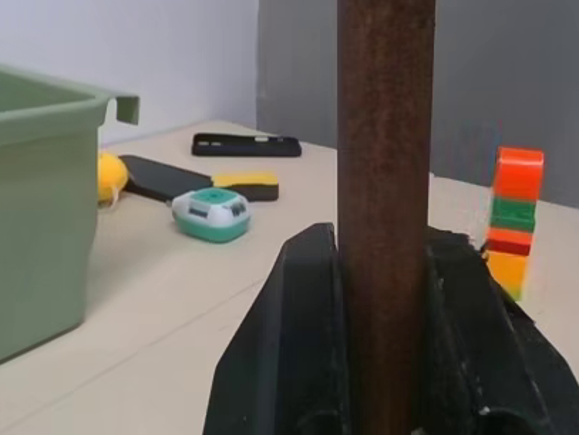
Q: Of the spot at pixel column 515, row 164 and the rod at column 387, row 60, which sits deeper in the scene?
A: The spot at pixel column 515, row 164 is further away.
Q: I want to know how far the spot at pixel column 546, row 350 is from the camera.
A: 6.3 cm.
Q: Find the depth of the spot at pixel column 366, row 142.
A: About 7.0 cm from the camera.
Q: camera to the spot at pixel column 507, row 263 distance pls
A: The camera is 39.7 cm from the spot at pixel column 507, row 263.
